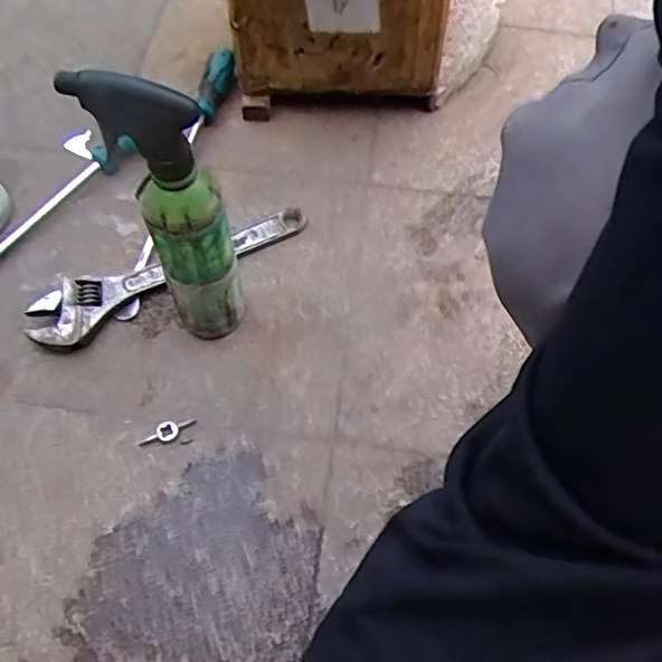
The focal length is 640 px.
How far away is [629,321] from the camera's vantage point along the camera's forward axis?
18.4cm

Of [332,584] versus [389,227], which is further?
[389,227]

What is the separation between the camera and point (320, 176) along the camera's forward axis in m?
0.723

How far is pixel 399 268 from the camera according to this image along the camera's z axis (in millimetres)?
652

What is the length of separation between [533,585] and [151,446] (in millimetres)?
420

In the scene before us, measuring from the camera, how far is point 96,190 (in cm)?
67.6

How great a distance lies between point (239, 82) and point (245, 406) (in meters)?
0.403

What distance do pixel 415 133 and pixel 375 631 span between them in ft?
2.053

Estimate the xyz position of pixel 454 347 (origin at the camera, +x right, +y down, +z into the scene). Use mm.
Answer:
(118, 16, 617)

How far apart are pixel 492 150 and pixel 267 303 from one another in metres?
0.329

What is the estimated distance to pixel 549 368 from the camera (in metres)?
0.208

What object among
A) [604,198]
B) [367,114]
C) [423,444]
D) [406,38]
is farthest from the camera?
[367,114]

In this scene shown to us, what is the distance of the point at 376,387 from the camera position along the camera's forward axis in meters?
0.586

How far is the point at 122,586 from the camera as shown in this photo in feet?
1.644

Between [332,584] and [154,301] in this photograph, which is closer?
[332,584]

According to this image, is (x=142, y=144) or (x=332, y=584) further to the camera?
(x=332, y=584)

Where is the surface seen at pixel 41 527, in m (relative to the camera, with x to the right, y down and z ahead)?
(-0.233, 0.158, 0.520)

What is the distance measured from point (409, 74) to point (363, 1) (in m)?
0.110

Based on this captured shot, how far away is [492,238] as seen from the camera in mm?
293

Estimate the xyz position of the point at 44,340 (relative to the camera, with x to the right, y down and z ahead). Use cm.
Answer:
(-26.0, 0.9, 58.4)

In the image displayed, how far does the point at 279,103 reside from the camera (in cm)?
74.1

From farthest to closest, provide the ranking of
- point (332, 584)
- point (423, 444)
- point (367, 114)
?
1. point (367, 114)
2. point (423, 444)
3. point (332, 584)

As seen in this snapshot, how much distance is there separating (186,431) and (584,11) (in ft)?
2.569
